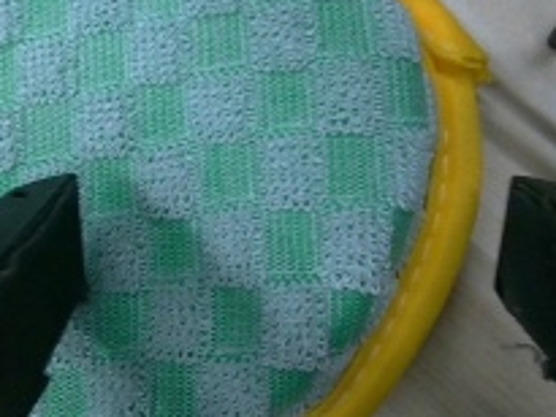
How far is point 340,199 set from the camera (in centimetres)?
9.6

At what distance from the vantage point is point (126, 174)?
0.101 metres

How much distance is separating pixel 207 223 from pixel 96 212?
0.020m

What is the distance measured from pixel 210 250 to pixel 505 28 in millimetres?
80

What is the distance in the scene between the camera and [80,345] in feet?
0.328

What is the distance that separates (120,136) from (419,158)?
0.167 feet

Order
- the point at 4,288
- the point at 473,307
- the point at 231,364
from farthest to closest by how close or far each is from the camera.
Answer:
the point at 473,307, the point at 231,364, the point at 4,288

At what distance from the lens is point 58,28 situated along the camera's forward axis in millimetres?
105

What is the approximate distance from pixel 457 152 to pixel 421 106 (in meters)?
0.014

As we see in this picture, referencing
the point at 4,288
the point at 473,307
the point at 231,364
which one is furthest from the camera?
the point at 473,307

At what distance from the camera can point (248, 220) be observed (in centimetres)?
9.7

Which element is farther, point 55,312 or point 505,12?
point 505,12

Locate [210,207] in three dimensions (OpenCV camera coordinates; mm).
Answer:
(-11, 0, 98)

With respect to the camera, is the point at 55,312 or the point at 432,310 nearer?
the point at 55,312

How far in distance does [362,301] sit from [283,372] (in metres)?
0.017

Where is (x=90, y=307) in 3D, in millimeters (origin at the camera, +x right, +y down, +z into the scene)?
(-32, 17, 100)

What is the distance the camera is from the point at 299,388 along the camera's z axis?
0.319 feet

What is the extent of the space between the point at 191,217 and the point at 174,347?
2.1cm

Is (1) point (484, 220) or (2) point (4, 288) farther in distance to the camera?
(1) point (484, 220)

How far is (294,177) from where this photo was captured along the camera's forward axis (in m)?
0.097

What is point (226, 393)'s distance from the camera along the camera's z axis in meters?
0.096

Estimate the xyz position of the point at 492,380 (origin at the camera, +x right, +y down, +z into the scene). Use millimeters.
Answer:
(41, 33, 119)

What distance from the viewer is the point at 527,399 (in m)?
0.118
